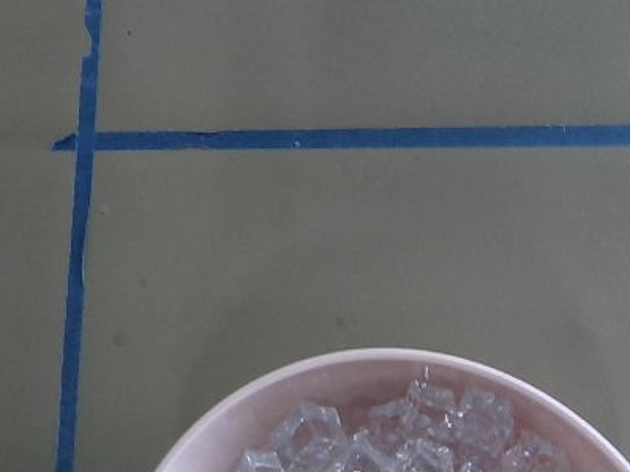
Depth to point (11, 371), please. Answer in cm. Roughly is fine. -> 39 cm.
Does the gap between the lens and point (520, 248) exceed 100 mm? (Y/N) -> Y.
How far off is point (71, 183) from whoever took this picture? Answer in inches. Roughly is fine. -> 15 in.
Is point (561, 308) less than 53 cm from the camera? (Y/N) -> Y.
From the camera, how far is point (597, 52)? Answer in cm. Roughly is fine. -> 34 cm.
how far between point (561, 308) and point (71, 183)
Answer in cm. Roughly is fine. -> 25 cm.
